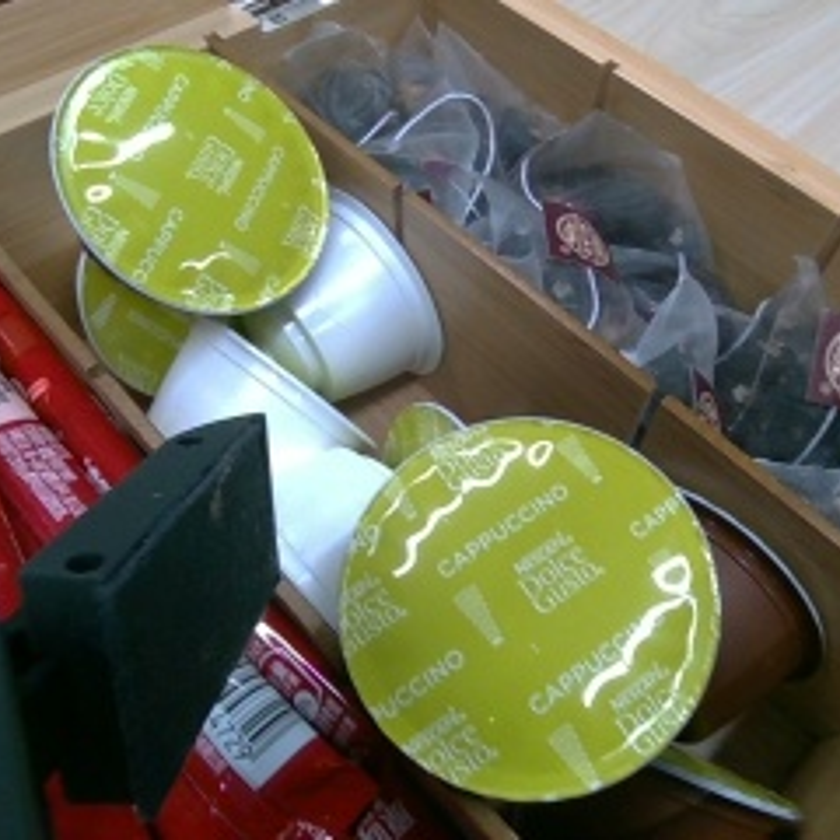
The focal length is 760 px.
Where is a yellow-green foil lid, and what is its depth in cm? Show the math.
Location: (533, 596)
Edge pixels: (341, 610), (719, 610)
Span in the image = 719 - 341 = 378 px
True span ~ 5.2 cm
Distance = focal length * true span / span in the image = 760 * 5.2 / 378 = 10.5 cm
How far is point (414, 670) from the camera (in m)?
0.102
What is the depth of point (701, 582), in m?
0.107
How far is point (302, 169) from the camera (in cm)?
16.2
